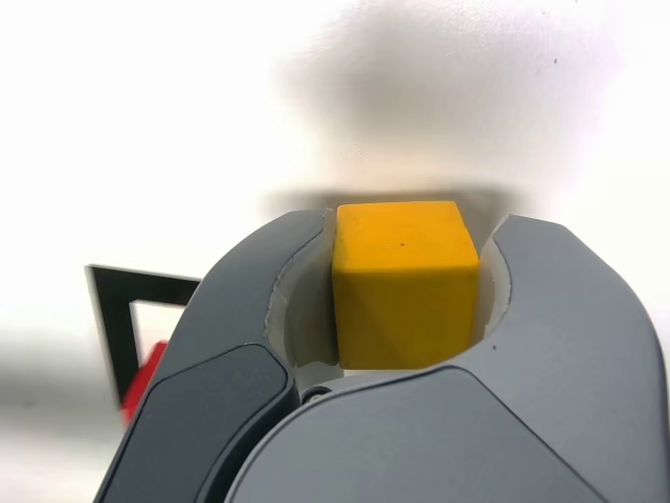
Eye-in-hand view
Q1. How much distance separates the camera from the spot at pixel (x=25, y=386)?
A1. 0.230 m

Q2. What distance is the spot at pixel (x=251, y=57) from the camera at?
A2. 0.135 m

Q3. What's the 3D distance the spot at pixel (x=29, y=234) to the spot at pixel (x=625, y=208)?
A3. 0.248 m

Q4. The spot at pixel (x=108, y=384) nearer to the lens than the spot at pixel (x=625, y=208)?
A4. no

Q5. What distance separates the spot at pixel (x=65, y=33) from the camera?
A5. 0.132 m

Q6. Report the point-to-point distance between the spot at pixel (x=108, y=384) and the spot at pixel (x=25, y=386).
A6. 0.049 m

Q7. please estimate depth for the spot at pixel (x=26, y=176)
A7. 0.160 m

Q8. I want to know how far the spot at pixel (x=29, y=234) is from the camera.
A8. 0.175 m

